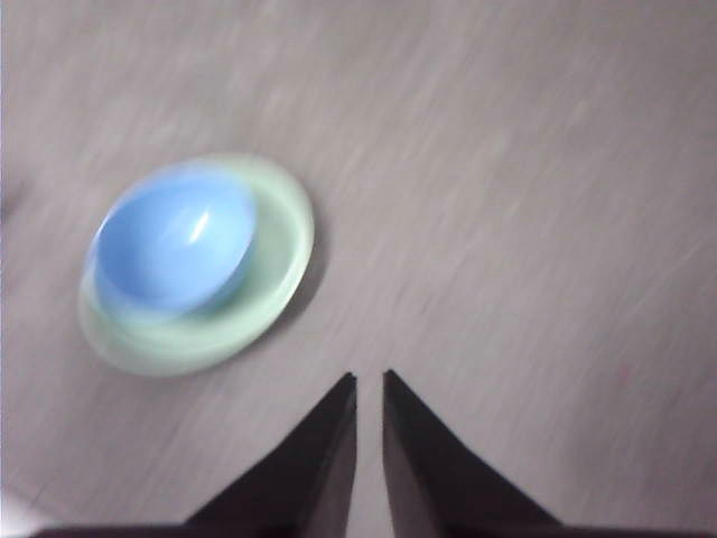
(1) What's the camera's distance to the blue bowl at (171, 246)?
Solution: approx. 47.0 cm
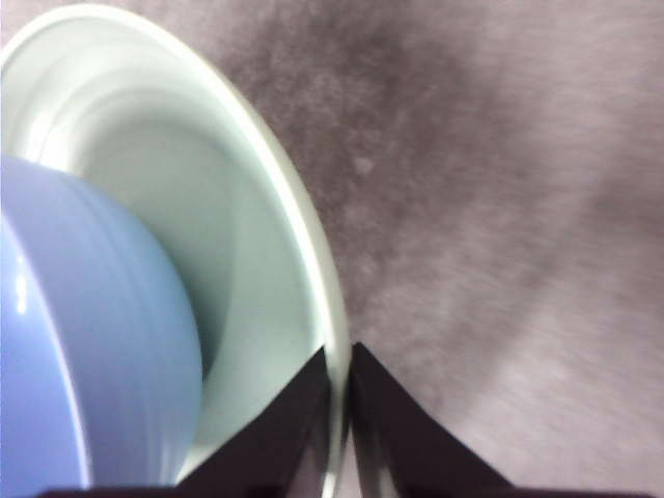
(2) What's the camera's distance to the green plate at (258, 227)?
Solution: approx. 15.9 cm
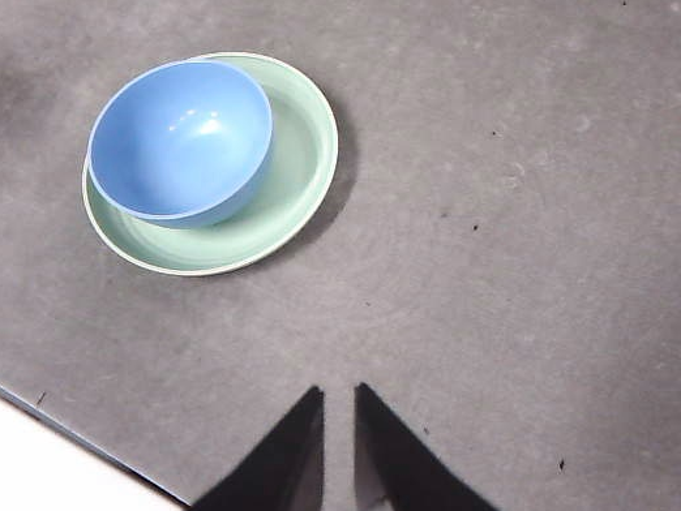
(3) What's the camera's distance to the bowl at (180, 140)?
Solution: approx. 47.3 cm
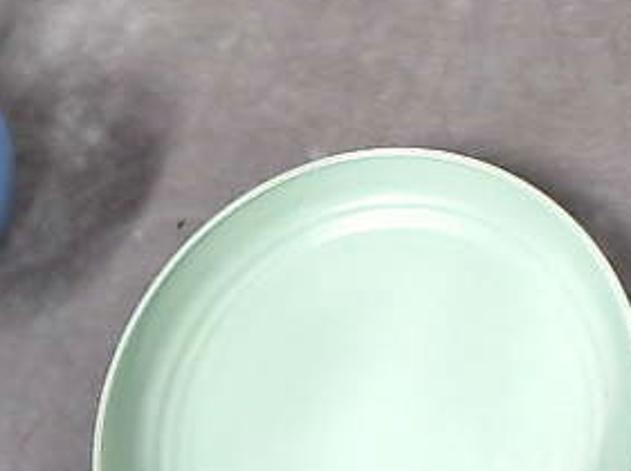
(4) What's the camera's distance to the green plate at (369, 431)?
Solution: approx. 35.9 cm
